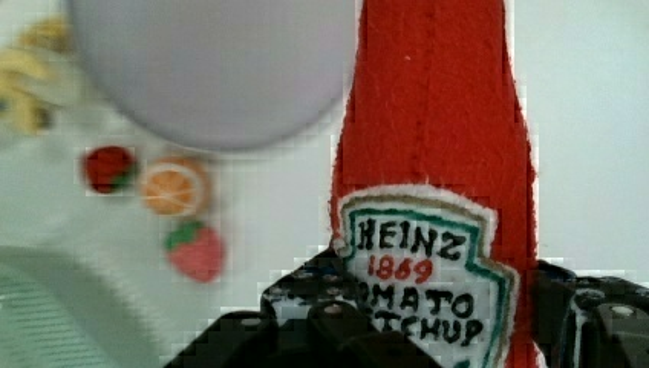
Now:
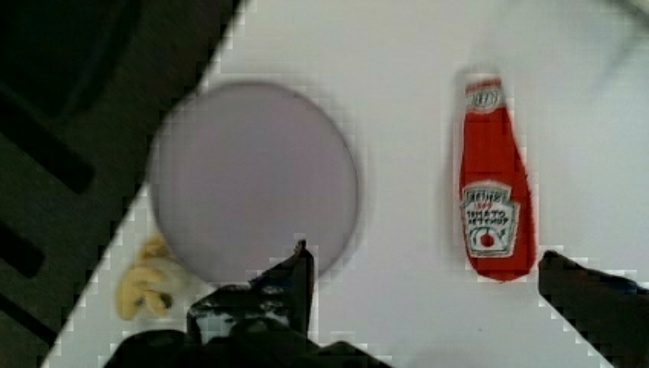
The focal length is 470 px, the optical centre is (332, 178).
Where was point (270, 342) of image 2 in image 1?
on the gripper
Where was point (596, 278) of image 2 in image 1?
on the gripper
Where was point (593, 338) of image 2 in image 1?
on the gripper
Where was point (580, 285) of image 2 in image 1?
on the gripper
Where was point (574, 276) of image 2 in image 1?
on the gripper
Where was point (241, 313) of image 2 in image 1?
on the gripper
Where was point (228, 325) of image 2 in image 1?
on the gripper
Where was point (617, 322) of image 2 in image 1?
on the gripper
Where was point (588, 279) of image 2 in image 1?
on the gripper
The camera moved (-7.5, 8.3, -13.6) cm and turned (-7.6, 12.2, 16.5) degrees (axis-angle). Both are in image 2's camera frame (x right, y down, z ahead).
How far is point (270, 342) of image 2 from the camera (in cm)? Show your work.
In image 1: it moves with the camera, so can't triangulate
Estimated depth ≈ 9.6 cm
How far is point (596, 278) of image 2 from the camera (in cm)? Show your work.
In image 1: it moves with the camera, so can't triangulate
Estimated depth ≈ 13.8 cm
